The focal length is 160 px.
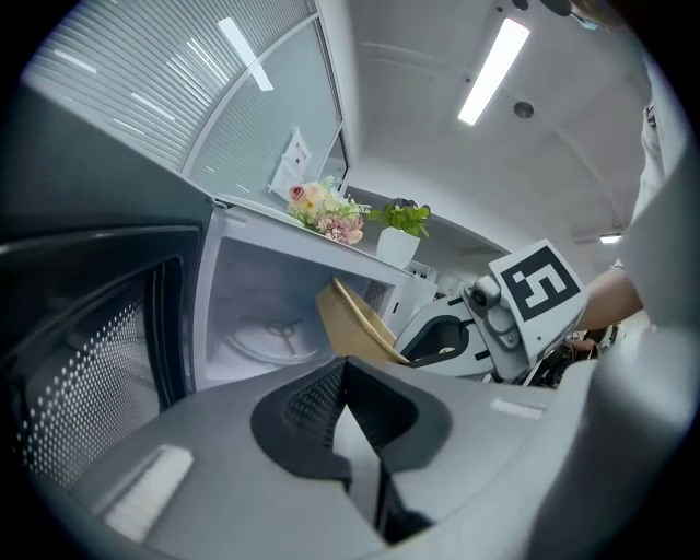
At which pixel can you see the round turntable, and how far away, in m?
(267,337), 0.283 m

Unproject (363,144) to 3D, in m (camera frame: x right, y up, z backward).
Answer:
(0.272, 2.266, -2.353)

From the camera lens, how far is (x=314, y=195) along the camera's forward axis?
26.7 centimetres

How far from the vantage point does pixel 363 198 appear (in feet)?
9.114

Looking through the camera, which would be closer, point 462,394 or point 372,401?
point 462,394

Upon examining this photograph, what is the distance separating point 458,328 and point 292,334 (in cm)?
29.9

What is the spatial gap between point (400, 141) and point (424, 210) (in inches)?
119.57

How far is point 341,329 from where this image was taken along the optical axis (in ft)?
0.558

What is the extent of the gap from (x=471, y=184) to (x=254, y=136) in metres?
3.112

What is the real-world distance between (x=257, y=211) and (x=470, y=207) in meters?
3.167

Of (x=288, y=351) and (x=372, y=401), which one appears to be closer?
(x=372, y=401)

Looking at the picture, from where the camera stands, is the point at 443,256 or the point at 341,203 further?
the point at 443,256

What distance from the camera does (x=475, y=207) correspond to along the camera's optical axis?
221.1 centimetres

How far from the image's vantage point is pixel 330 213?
30.9 centimetres

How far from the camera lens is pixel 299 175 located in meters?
1.160

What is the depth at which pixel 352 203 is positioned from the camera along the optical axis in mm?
317

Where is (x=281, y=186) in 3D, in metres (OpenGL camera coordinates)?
(-0.460, 0.639, -1.021)

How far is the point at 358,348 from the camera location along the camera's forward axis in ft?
0.488
